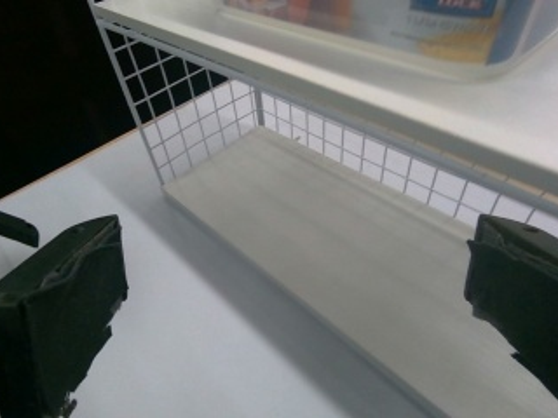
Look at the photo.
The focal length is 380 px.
> What's the depth of the surface at (x=328, y=265) in this frame? Round it.
Maybe 0.32 m.
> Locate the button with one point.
The camera can't see the button from here.
> Estimate how far from the lens the surface at (x=328, y=178) is. Round it.
Approximately 0.40 m.
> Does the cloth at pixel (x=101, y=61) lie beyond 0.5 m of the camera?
I'd need a view that shows the cloth, and this one doesn't.
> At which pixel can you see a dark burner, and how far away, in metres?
I'd need a view that shows the dark burner, and this one doesn't.
> Where in the image do you see a desk, and how far from the camera (in metres)?
(x=182, y=349), 0.30 m
